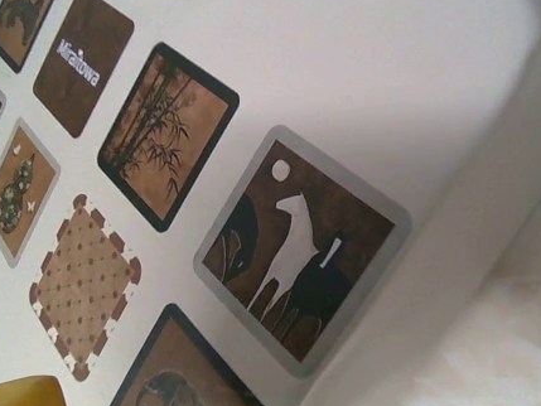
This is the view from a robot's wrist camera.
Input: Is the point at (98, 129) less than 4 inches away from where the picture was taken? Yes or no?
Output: No.
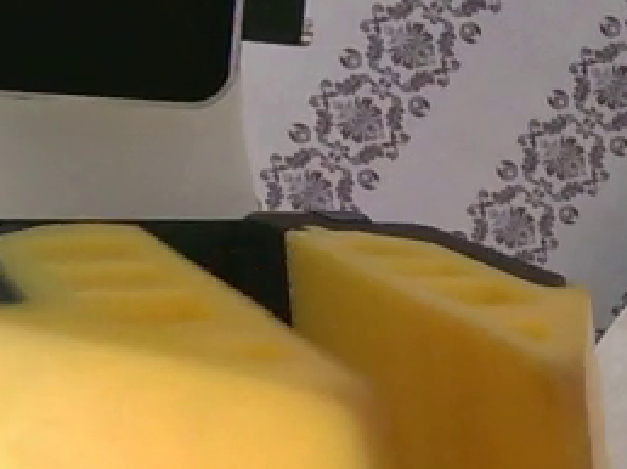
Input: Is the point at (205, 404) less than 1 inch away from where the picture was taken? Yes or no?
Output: No.
